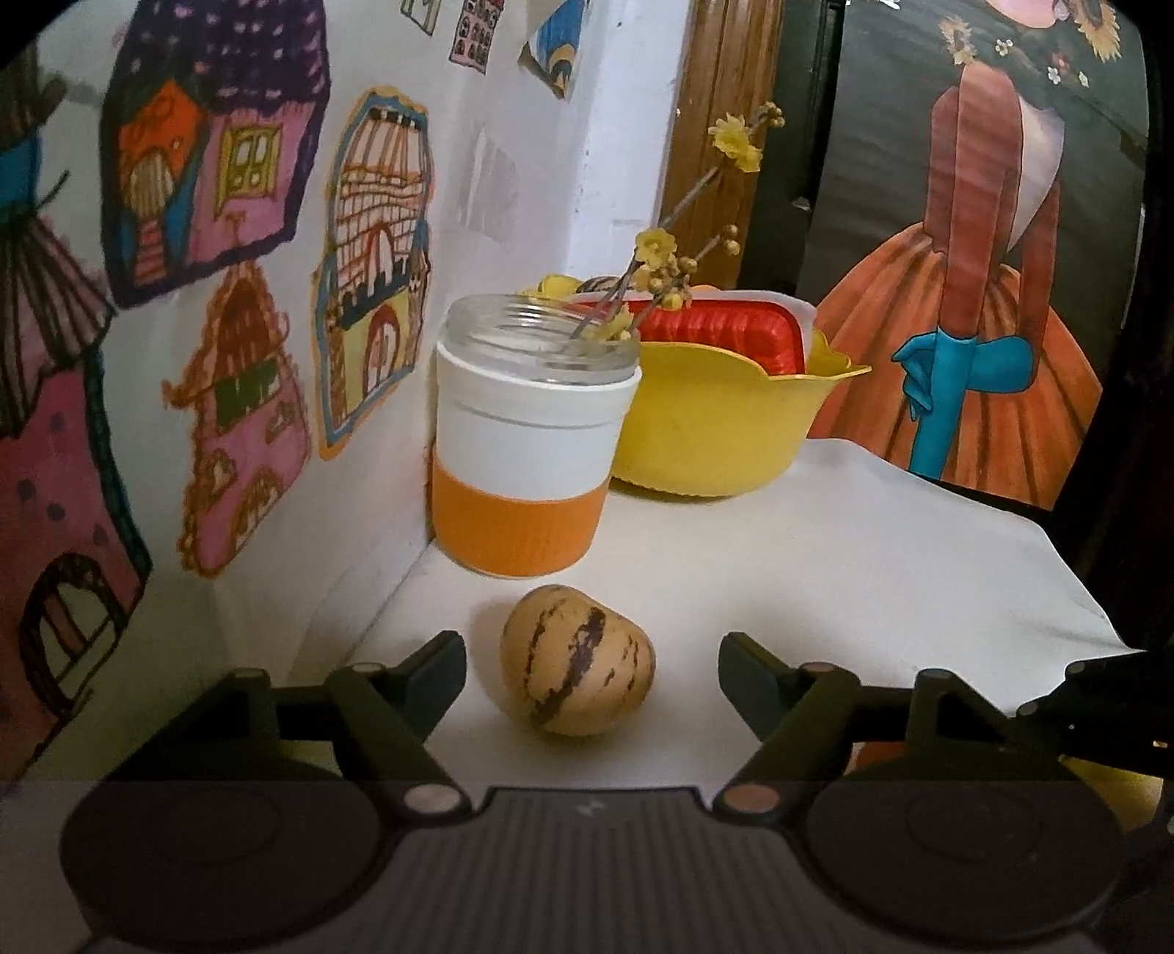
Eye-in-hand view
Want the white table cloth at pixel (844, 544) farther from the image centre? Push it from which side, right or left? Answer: Left.
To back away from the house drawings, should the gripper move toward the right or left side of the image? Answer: Right.
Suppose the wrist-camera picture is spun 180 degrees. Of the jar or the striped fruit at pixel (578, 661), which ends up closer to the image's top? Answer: The striped fruit.
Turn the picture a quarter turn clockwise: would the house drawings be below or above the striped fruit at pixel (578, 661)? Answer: Above.
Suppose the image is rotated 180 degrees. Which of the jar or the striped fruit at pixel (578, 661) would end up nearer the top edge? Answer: The striped fruit.
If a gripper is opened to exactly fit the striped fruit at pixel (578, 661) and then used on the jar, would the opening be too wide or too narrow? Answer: Too narrow.
